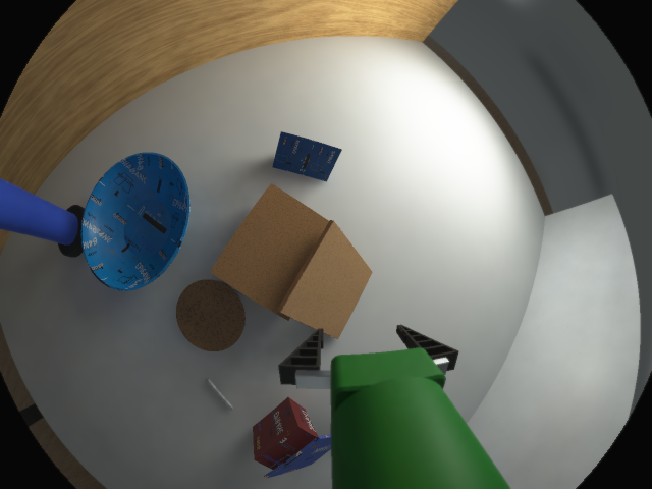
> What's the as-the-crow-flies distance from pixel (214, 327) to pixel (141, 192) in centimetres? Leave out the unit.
23
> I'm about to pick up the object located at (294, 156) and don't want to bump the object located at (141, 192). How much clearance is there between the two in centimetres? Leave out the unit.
14
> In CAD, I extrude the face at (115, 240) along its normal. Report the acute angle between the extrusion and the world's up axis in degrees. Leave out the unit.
41
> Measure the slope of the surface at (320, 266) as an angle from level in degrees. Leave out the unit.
36
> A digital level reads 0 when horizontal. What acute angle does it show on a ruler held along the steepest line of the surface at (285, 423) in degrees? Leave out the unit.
90
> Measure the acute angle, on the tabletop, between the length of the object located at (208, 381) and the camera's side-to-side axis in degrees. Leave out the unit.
57
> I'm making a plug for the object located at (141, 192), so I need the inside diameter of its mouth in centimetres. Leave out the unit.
18
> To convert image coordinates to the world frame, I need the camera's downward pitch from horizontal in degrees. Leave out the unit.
70
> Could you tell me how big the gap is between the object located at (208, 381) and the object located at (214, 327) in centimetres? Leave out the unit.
4
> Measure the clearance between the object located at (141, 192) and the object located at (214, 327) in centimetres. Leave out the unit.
5
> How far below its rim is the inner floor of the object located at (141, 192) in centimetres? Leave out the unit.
6
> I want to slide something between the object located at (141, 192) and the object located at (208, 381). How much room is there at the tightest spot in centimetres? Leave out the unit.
16
